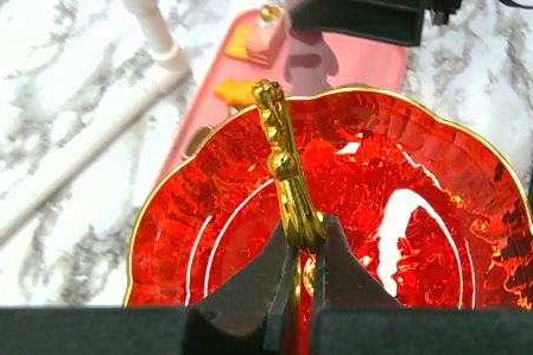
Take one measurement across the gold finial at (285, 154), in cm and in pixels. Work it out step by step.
True size ≈ 4.8 cm
Edge pixels: (267, 80), (310, 252)
Size in pixels = √((310 − 267)² + (252 − 80)²) = 177 px
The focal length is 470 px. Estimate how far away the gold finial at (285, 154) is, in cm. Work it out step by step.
Depth = focal length × true size ÷ size in pixels = 470 × 4.8 ÷ 177 = 12.7 cm
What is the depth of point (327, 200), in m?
0.209
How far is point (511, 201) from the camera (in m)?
0.182
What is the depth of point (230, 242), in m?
0.205
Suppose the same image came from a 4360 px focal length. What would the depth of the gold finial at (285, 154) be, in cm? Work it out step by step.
Depth = focal length × true size ÷ size in pixels = 4360 × 4.8 ÷ 177 = 118.2 cm
